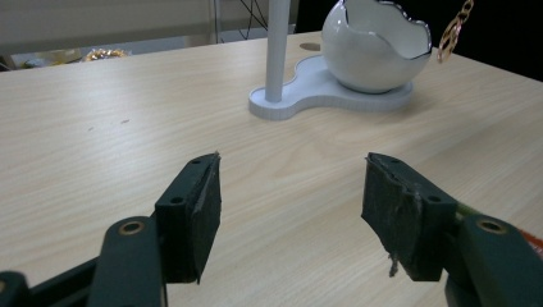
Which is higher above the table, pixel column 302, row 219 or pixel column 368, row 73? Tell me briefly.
It's pixel column 368, row 73.
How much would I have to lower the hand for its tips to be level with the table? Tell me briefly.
The drop is 8.6 centimeters.
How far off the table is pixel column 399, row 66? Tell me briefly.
It's 5.9 centimeters up.
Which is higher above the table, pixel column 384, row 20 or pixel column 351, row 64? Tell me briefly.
It's pixel column 384, row 20.
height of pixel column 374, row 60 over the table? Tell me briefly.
It's 6.4 centimeters up.
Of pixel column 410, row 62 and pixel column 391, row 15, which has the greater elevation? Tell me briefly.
It's pixel column 391, row 15.
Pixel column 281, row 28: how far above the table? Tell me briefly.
It's 9.2 centimeters up.
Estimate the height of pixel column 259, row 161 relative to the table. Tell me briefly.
It's 0.0 centimeters up.
